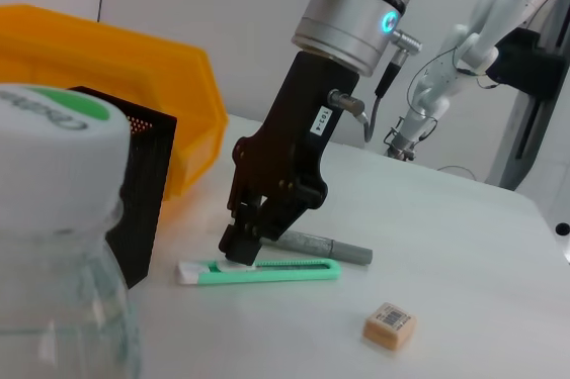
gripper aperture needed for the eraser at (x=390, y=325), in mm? About 30 mm across.
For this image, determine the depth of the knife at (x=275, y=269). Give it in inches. It's 16.9 in away.
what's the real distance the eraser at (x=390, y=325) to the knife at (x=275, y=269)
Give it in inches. Roughly 3.4 in.
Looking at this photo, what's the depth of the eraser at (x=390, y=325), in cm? Its depth is about 37.9 cm.
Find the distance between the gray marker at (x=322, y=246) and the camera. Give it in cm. The depth is 47.4 cm.
